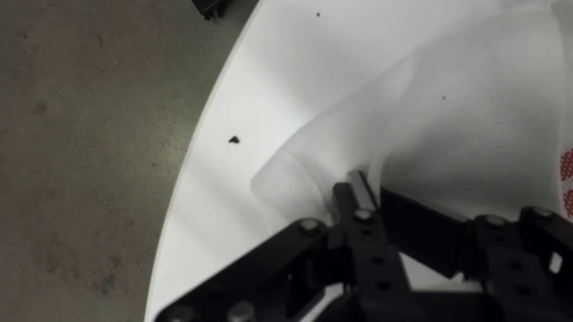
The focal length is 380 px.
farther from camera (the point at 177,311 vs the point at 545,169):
The point at 545,169
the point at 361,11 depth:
17 cm
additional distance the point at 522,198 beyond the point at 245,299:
7 cm
